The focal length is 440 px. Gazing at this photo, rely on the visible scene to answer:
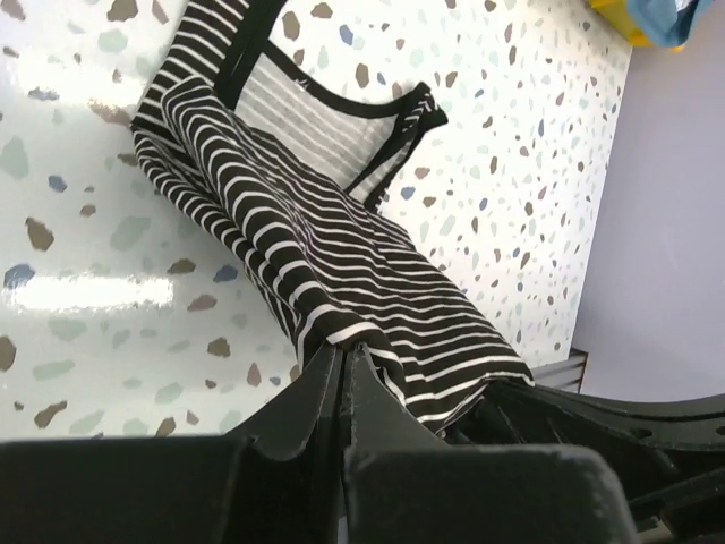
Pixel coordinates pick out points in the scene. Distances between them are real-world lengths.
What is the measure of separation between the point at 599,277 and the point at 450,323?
58.2cm

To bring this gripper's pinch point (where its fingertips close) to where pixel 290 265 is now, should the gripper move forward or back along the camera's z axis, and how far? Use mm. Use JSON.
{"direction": "forward", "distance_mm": 21}

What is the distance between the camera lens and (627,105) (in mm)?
697

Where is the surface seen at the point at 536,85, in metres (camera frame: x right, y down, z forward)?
(0.198, -0.226, 0.521)

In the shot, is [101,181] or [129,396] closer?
[101,181]

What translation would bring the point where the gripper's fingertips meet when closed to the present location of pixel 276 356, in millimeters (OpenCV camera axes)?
(-69, 43, 219)

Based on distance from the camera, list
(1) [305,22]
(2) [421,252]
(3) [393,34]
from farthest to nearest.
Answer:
(2) [421,252] → (3) [393,34] → (1) [305,22]

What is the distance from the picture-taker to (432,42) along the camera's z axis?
0.41m

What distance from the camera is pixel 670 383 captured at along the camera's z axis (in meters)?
0.67

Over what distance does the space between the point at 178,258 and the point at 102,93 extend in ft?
0.36

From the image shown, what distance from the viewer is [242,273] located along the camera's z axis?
13.10 inches

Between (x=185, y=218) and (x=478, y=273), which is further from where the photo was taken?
(x=478, y=273)

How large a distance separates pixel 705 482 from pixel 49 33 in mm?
386

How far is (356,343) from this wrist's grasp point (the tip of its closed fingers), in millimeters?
12

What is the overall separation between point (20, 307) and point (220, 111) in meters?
0.16

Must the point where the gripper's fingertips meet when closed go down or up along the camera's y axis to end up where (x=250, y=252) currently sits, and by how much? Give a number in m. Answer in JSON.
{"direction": "up", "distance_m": 0.035}

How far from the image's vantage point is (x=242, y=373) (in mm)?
350

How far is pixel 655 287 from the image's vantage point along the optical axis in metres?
0.68

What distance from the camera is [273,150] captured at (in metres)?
0.32

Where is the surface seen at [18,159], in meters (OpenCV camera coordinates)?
(-0.190, -0.063, 0.236)

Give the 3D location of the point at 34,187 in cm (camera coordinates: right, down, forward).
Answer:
(-18.7, -4.9, 24.3)

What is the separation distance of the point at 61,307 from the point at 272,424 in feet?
0.81

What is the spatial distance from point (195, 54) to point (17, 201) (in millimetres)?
134

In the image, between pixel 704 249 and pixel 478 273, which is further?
pixel 704 249

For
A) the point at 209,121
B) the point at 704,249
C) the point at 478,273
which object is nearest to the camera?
the point at 209,121

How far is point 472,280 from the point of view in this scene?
20.44 inches

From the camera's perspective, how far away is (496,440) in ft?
0.84
